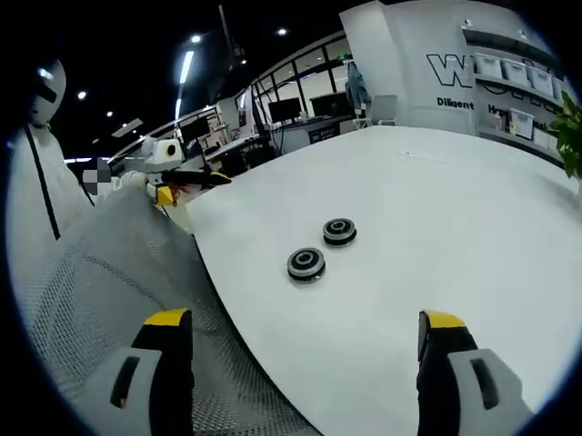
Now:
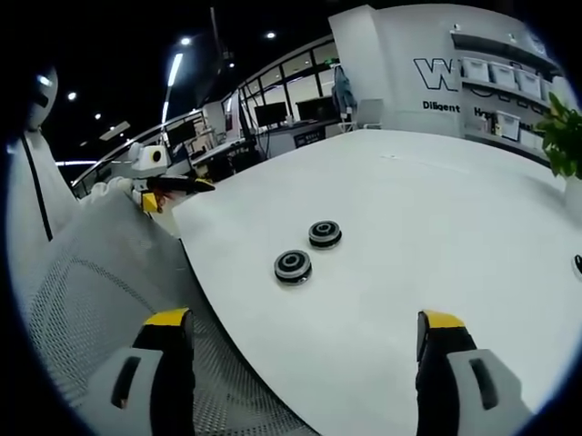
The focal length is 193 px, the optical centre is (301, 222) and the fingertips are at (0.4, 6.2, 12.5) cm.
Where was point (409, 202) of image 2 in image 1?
[424, 200]
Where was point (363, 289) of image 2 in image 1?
[375, 288]
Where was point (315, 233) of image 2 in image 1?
[329, 231]
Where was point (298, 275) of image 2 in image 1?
[311, 274]
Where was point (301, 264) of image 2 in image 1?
[315, 262]
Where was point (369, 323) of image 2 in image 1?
[380, 323]
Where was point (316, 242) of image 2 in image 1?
[331, 240]
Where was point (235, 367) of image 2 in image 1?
[243, 363]
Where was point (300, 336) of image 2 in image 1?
[311, 335]
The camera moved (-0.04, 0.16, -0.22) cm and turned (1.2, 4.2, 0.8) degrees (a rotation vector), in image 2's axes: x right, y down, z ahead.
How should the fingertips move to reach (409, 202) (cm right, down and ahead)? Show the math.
Same point in image 1: (424, 200)
Lens distortion: too large to triangulate
Depth ~ 29.5 cm
Right of the camera ~ 18.8 cm
Down from the camera ~ -3.6 cm
From the fingertips = (right, down, depth) - fingertips = (18.8, -3.6, 29.5) - (0.4, 6.2, 12.5) = (18.4, -9.8, 17.0) cm
Between the fingers? no
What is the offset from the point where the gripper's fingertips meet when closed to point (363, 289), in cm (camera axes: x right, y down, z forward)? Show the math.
Same point in image 1: (375, 288)
Lens distortion: small
Without the rotation = (375, 288) rotated by (-1.2, -4.2, -0.8) degrees = (361, 290)
Shift in x = 361 - 363 = -2 px, too small to triangulate
Depth ~ 18.2 cm
Right of the camera ~ 6.4 cm
Down from the camera ~ 6.8 cm
From the fingertips = (right, down, depth) - fingertips = (6.4, 6.8, 18.2) - (0.4, 6.2, 12.5) = (6.0, 0.6, 5.7) cm
Between the fingers? no
